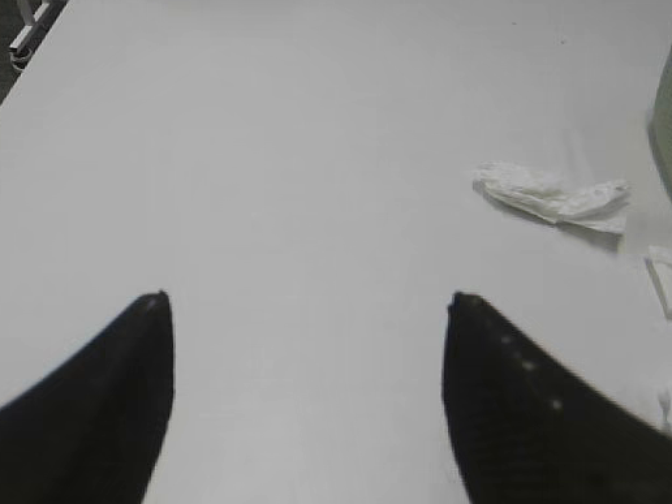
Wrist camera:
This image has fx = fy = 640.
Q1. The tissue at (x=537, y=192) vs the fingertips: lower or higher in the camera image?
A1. higher

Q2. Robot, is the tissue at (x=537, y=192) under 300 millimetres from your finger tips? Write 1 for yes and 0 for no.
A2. 0

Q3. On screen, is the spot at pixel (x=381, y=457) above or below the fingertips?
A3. below

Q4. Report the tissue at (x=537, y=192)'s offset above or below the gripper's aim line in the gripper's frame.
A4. down by 98 millimetres

